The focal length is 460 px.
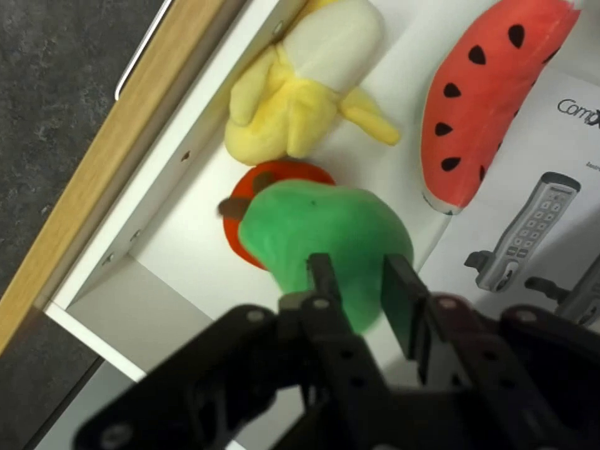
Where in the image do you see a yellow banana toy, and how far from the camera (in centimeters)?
(299, 94), 27.2 centimeters

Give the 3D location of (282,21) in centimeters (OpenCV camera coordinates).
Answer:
(-1.0, -11.7, 26.3)

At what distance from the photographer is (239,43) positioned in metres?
0.228

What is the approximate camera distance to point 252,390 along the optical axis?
12.0cm

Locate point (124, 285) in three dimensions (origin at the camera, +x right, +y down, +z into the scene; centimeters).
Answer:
(-14.6, 5.1, 37.1)

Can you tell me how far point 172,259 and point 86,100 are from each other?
2.915 ft

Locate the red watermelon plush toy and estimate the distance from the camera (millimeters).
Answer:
(484, 106), 262 millimeters

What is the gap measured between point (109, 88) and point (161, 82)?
99.6 cm

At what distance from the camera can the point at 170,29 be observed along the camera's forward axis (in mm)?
200

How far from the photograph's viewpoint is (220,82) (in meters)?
0.237

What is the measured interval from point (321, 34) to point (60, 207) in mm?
174

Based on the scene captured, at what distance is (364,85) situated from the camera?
1.043ft

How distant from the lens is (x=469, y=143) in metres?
0.271

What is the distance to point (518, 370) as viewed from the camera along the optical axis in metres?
0.096

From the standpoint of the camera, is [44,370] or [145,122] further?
[44,370]

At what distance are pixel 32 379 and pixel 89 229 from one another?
1565 millimetres

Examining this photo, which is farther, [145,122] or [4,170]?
[4,170]

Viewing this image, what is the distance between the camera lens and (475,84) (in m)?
0.257

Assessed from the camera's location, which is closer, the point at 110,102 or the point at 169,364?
the point at 169,364
